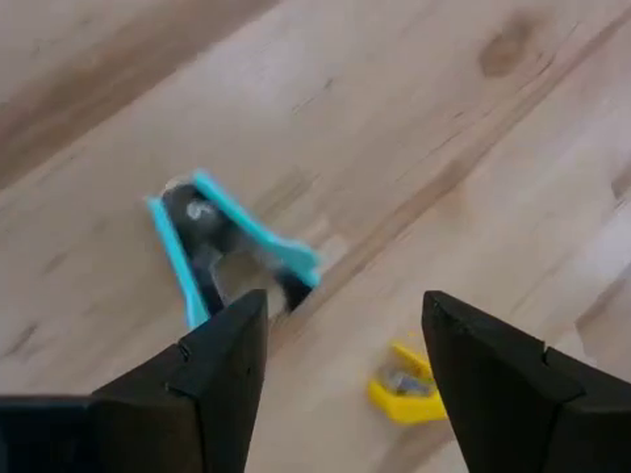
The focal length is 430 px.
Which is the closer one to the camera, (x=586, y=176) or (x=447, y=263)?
(x=447, y=263)

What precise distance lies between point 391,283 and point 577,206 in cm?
12.0

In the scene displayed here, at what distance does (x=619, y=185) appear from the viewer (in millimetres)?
239

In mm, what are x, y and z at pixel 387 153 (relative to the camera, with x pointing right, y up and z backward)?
(28, 33, -169)

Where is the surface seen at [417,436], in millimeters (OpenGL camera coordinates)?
(50, -99, -209)

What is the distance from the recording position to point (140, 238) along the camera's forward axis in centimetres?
13.4

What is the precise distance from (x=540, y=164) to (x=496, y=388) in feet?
0.557

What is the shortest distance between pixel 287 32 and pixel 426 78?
60 millimetres

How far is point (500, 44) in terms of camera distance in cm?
18.2

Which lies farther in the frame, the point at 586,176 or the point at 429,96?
the point at 586,176

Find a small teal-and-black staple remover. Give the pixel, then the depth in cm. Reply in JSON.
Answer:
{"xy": [226, 250], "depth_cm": 13.9}

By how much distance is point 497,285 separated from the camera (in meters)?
0.212

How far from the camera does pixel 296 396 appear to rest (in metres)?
0.173

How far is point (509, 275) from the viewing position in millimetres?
214

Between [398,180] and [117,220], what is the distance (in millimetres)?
106

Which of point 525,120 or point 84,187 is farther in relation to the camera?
point 525,120

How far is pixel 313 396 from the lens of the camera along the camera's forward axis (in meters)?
0.177

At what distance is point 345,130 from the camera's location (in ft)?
0.521
